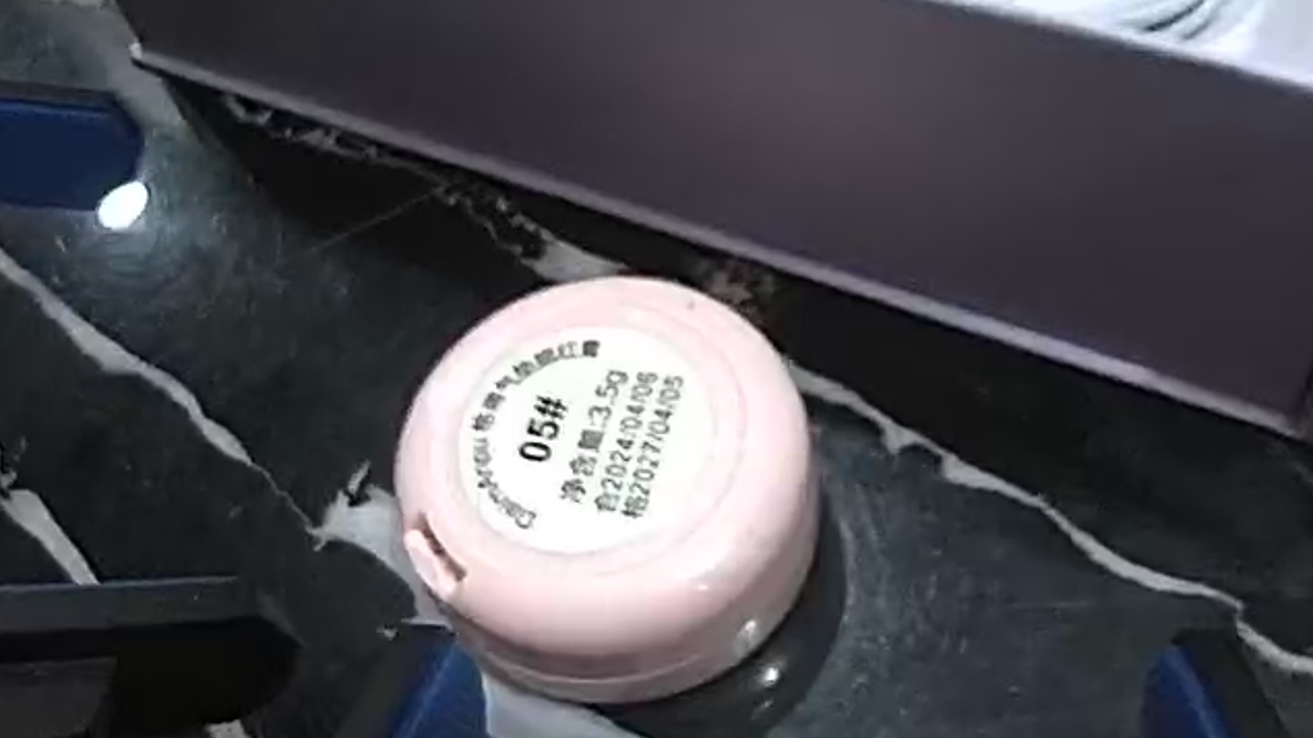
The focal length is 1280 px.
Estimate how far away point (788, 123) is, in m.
0.152
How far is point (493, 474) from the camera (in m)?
0.137
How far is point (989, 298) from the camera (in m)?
0.164
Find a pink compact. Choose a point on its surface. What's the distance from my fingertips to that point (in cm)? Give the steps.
Where the fingertips would meet: pixel (828, 659), depth ~ 12.9 cm
Pink compact: pixel (604, 468), depth ~ 13.7 cm
Ahead = object depth - fingertip depth = 13.7 - 12.9 = 0.8 cm
Right of the fingertips ~ -2.4 cm
Down from the fingertips ~ -1.9 cm
Straight-line distance = sqrt(ahead**2 + right**2 + down**2) = sqrt(0.8**2 + (-2.4)**2 + (-1.9)**2) = 3.2 cm
